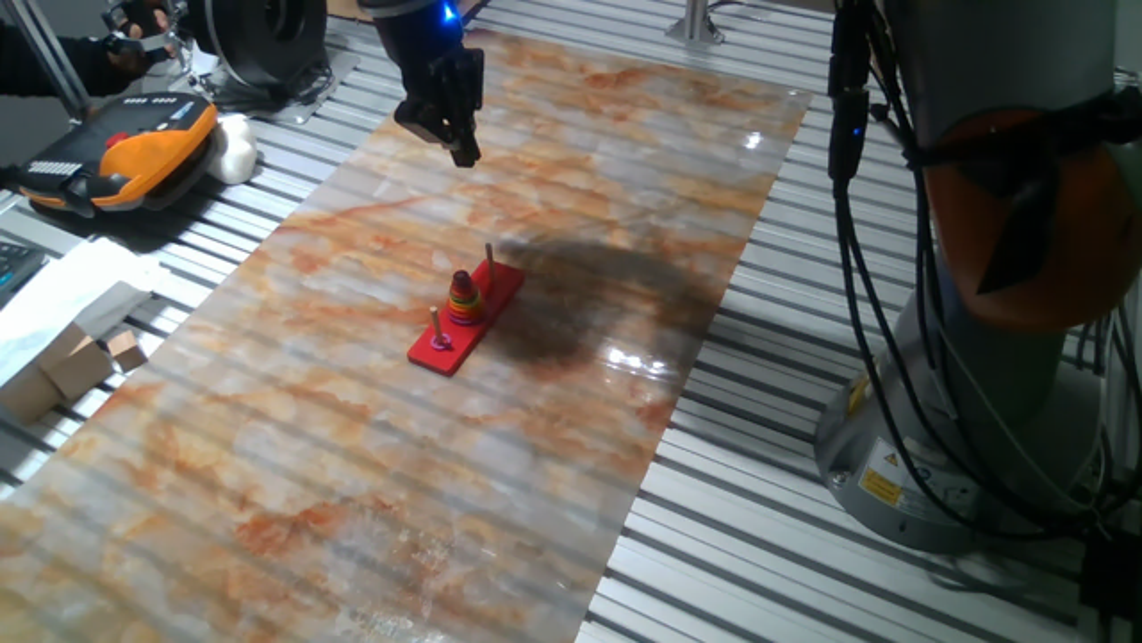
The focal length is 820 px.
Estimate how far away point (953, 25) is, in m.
0.47
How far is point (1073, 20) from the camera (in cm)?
44.6
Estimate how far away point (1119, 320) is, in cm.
49.7
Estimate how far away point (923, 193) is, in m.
0.53
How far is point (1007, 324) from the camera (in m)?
0.52
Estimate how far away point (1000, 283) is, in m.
0.51
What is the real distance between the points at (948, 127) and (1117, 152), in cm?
9.0
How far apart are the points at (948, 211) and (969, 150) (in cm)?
4.0
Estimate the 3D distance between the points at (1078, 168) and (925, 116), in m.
0.09
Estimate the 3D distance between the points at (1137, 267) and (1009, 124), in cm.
11.6
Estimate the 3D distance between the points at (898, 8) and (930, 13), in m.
0.02
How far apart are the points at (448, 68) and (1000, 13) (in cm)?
48.2
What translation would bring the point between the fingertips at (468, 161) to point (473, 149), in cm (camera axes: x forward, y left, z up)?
-0.4, -0.6, 1.2
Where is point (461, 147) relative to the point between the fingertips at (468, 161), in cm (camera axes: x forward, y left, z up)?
-2.9, 0.3, 0.9
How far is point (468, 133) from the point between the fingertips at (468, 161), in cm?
3.1
